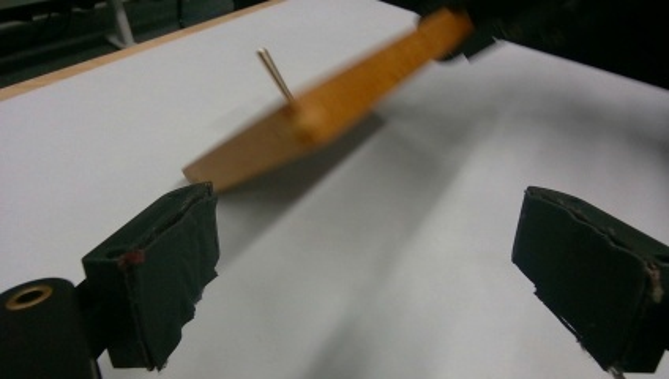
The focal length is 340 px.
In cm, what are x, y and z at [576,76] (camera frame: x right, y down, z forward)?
(28.7, -13.4, 40.3)

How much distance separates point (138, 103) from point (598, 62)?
534 millimetres

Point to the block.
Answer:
(332, 101)

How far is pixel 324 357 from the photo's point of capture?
0.505ft

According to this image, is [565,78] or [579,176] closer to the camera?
[579,176]

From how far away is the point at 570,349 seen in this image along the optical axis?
0.555 feet

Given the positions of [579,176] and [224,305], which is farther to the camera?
[579,176]

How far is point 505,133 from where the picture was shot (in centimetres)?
29.9

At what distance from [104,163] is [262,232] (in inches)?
4.63

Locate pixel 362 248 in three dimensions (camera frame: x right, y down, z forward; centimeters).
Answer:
(1.6, 3.4, 19.8)

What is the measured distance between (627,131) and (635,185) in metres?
0.09

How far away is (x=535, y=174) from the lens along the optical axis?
0.26 m

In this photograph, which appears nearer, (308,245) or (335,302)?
(335,302)

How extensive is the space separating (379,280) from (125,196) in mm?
157

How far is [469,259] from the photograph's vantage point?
0.20 metres

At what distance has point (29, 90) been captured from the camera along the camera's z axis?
0.26 meters

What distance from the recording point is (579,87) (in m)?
0.38

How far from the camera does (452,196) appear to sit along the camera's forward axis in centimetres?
23.6
